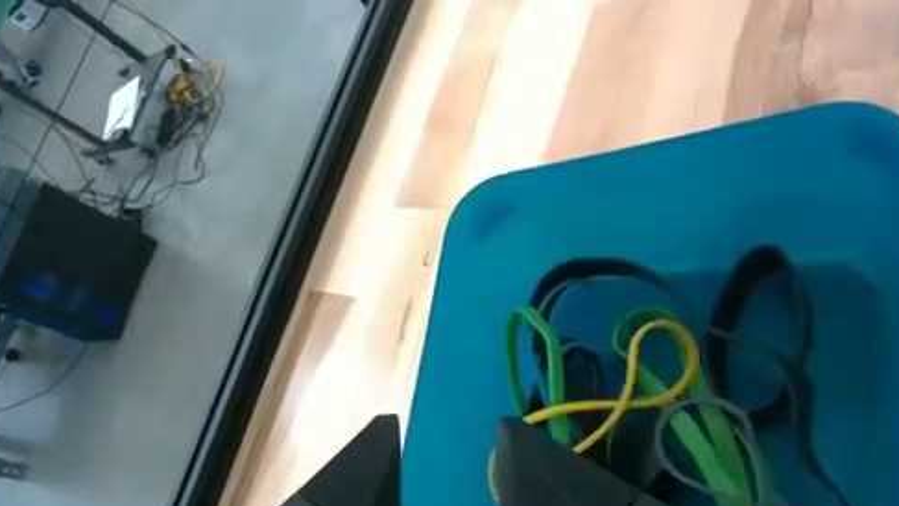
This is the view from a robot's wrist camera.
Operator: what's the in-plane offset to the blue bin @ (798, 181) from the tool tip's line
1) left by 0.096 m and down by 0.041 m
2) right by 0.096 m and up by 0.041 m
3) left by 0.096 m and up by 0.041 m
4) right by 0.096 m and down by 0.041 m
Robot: 2
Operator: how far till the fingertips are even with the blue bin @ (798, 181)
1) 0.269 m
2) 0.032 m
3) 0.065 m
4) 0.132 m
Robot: 3
